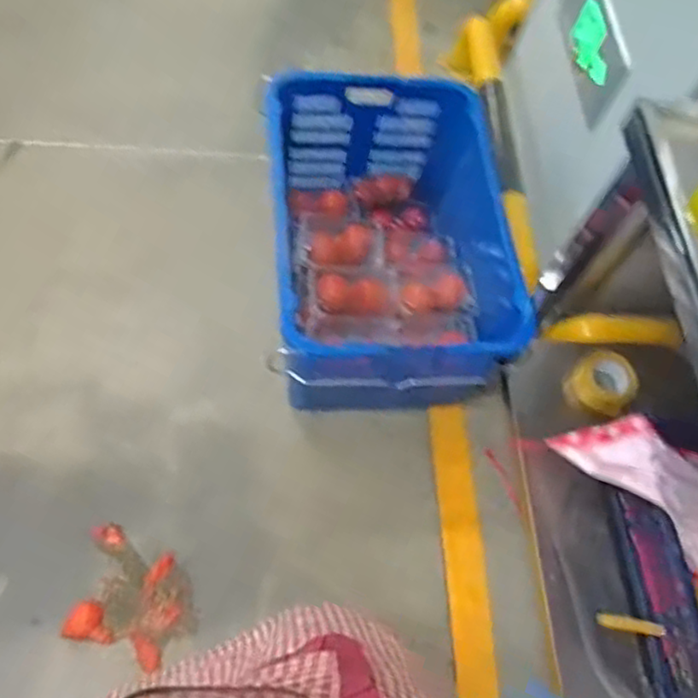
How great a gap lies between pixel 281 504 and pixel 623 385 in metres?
0.735

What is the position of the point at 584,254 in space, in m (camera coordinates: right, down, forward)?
(0.388, -0.156, 1.118)

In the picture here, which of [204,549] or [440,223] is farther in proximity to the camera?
[440,223]

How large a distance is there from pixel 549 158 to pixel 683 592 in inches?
40.27

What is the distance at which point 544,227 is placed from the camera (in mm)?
1646

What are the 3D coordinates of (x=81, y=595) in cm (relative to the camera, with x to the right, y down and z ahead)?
(-49.6, 45.6, 125.3)

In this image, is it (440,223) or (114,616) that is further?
(440,223)

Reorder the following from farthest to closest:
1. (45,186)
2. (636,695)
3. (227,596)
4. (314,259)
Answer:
(45,186) → (314,259) → (227,596) → (636,695)

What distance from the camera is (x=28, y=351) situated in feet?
4.892

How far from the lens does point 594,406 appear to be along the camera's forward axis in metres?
1.365

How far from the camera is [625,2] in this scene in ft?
4.690

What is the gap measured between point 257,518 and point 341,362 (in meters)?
0.373

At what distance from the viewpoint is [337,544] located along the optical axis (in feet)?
4.211

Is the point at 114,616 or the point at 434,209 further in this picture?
the point at 434,209

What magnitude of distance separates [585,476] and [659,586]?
0.207 m

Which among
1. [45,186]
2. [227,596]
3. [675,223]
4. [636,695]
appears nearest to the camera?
[675,223]

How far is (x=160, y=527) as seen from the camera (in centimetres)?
132.1

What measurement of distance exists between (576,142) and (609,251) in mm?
295

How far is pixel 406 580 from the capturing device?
121.8cm

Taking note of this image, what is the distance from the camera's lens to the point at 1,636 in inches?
48.10

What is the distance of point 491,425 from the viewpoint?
1446mm

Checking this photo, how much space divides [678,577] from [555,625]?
23.6 centimetres

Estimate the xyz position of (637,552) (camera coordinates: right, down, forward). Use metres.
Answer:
(0.493, 0.347, 1.155)
